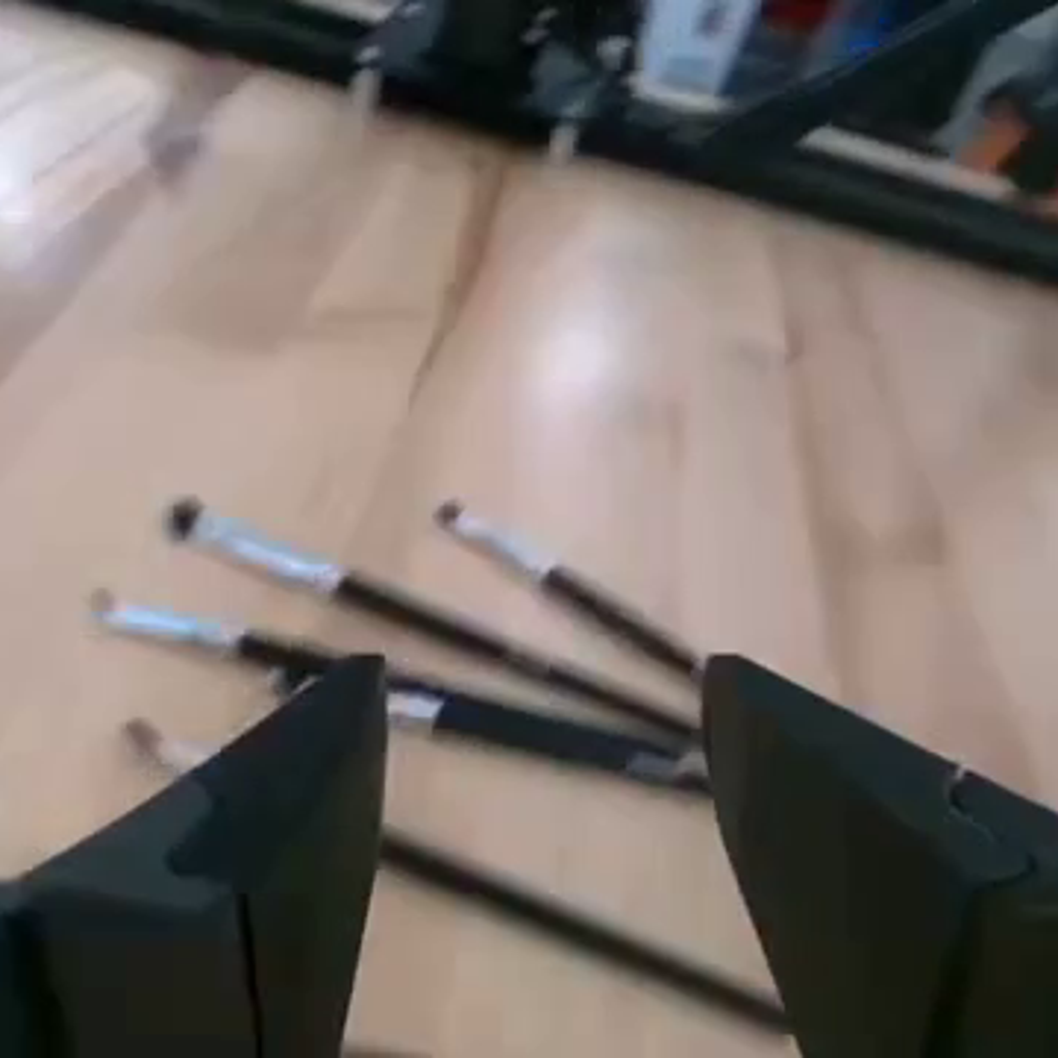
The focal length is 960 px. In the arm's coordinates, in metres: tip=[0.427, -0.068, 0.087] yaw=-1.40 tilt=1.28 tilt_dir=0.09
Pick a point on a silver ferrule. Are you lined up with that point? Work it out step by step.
Silver ferrule: at (224, 533)
Going straight down, the gripper lands at: (403, 1044)
Gap right in the image ≈ -0.053 m
Gap up in the image ≈ 0.115 m
Image right, in the arm's axes = (cos(yaw), sin(yaw)) = (cos(-1.40), sin(-1.40)) = (0.170, -0.985)
Image up, in the arm's axes = (-sin(yaw), cos(yaw)) = (0.985, 0.170)
Move = gap right · image right + gap up · image up = -0.053 · (0.170, -0.985) + 0.115 · (0.985, 0.170) = (0.104, 0.072) m
Target = tip + move = (0.427, -0.068) + (0.104, 0.072) = (0.531, 0.004) m
Length of the move = √(0.104² + 0.072²) = 0.126 m
Lined up (within 0.02 m)? 0.126 ≥ 0.02, so no
